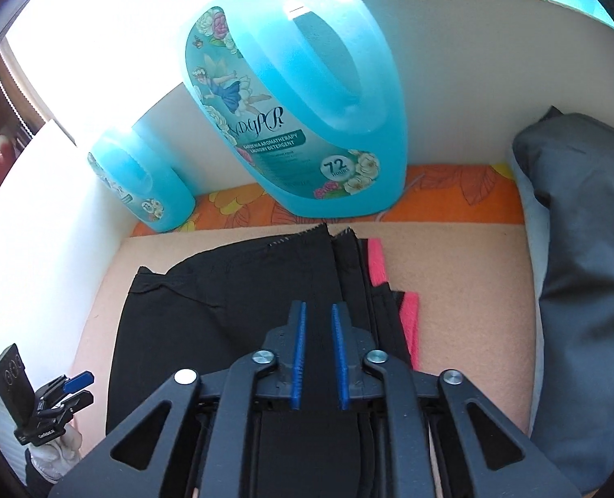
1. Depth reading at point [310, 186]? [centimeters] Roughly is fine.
22 cm
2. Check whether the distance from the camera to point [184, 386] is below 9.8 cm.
yep
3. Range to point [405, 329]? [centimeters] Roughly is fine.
15 cm
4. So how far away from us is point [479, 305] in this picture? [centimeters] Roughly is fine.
15 cm
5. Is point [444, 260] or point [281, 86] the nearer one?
point [281, 86]
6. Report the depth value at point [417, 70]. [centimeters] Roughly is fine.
15 cm
